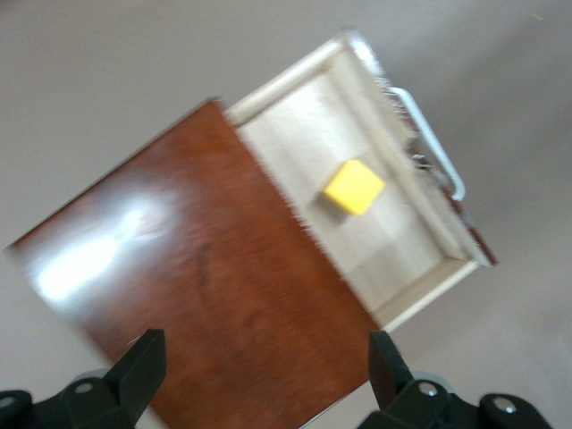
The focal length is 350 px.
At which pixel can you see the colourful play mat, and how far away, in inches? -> I don't see a colourful play mat.
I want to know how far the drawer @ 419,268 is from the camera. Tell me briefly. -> Roughly 23.6 inches from the viewpoint.
